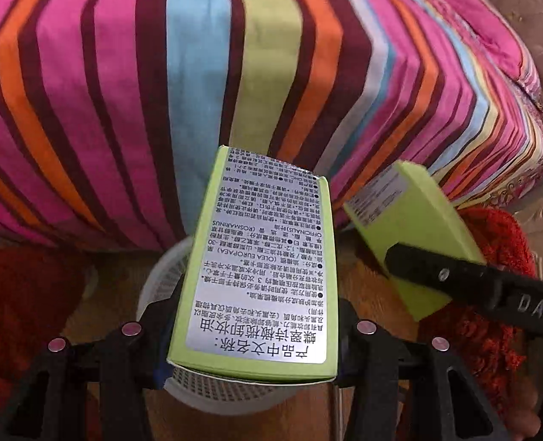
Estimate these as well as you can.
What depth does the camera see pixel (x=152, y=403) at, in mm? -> 402
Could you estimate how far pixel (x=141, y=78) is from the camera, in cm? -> 10.2
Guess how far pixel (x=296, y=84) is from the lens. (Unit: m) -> 0.133
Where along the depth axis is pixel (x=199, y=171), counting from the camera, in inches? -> 7.3
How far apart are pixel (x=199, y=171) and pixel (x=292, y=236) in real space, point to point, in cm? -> 12.3
